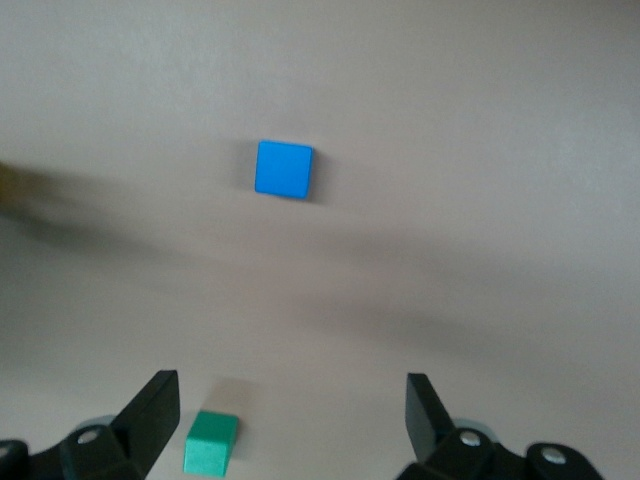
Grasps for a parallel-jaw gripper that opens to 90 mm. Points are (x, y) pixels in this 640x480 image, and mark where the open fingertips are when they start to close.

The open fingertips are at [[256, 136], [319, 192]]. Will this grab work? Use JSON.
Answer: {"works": true}

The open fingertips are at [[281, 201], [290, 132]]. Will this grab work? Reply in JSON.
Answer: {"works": true}

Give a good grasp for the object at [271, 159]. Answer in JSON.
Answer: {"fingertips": [[250, 163], [321, 172]]}

